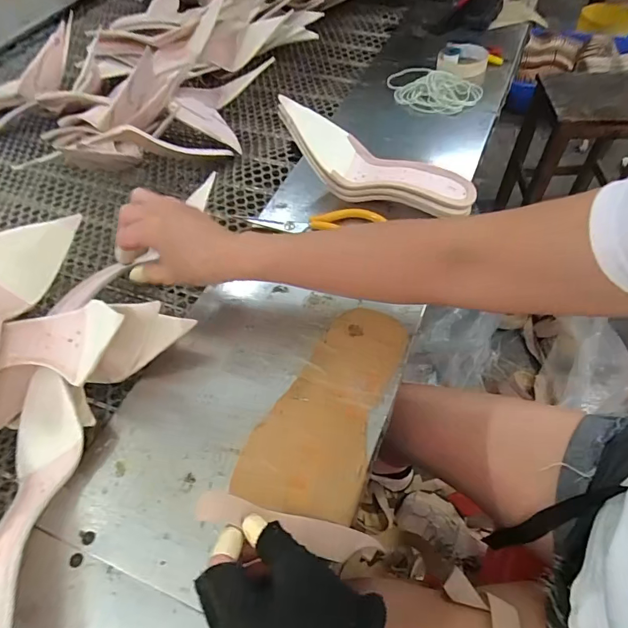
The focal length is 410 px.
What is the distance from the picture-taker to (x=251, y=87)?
29.10 inches

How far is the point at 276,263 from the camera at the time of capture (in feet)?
1.27

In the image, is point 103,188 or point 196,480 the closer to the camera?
point 196,480

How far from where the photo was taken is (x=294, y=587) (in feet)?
0.83

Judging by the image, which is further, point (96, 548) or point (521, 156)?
point (521, 156)

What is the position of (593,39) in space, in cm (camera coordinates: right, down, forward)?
(119.1, -115.7, 174.6)

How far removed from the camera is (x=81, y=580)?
31.7 centimetres

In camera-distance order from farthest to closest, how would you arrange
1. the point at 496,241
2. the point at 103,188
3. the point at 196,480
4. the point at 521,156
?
the point at 521,156
the point at 103,188
the point at 196,480
the point at 496,241

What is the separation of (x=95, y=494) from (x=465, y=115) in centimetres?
68.4

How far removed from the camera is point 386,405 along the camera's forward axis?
1.209 ft

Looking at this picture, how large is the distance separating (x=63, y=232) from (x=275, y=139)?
1.128ft

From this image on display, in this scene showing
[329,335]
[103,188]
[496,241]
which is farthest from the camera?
[103,188]

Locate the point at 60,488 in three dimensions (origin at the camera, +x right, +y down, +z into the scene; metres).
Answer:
(-0.209, 0.146, 0.353)

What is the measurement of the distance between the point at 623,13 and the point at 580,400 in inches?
89.17

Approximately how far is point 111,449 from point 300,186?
38.3cm

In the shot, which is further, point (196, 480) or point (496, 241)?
point (196, 480)

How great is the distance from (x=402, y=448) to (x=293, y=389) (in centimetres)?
25.9

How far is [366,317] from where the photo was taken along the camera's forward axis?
1.404ft

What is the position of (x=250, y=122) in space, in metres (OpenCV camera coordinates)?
(-0.099, -0.308, 0.706)

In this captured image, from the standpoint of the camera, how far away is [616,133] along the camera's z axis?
1.07 m

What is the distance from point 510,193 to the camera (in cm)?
159.6

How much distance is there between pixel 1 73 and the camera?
872 millimetres

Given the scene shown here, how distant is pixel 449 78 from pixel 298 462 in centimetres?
64.0
